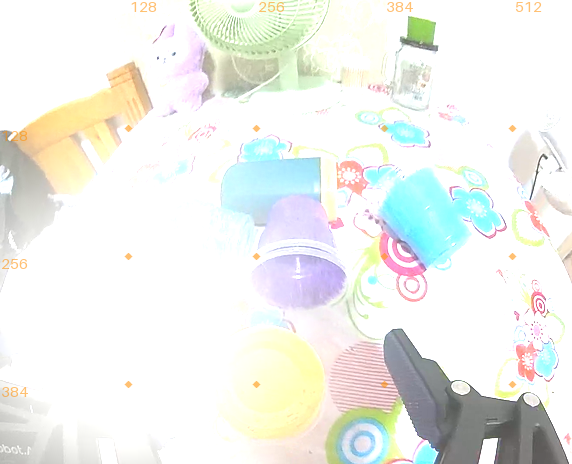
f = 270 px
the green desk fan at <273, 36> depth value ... 306 mm
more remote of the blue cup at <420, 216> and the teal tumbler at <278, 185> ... the teal tumbler
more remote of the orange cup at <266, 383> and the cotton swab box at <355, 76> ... the cotton swab box
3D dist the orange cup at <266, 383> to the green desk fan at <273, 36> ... 398 mm
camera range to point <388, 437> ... 138 mm
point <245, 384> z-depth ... 107 mm
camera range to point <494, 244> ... 231 mm
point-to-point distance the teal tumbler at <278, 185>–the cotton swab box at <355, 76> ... 374 mm
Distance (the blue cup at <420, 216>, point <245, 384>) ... 180 mm
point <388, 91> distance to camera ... 499 mm
